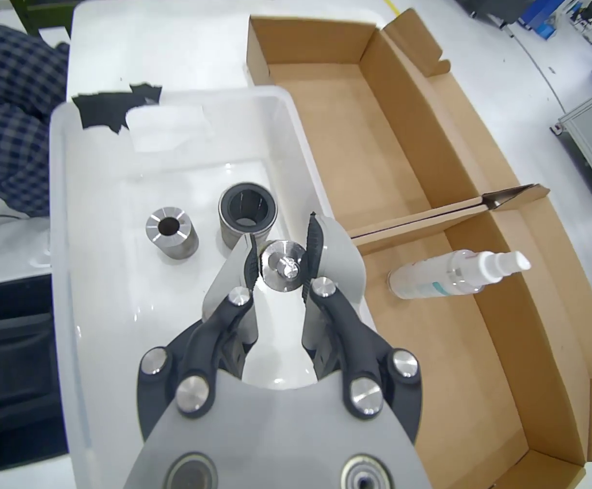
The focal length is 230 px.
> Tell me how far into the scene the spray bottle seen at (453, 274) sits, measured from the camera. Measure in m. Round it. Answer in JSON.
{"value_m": 0.20}
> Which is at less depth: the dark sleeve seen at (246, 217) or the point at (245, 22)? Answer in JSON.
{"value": "dark sleeve seen at (246, 217)"}
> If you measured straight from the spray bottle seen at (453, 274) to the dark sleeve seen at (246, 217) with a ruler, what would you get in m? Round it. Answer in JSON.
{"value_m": 0.20}
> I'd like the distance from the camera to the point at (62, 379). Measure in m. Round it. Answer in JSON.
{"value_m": 0.12}
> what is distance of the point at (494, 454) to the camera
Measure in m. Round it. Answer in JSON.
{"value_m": 0.26}
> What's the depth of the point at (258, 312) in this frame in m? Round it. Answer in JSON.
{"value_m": 0.25}
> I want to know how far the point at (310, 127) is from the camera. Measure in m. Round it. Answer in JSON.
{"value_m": 0.33}
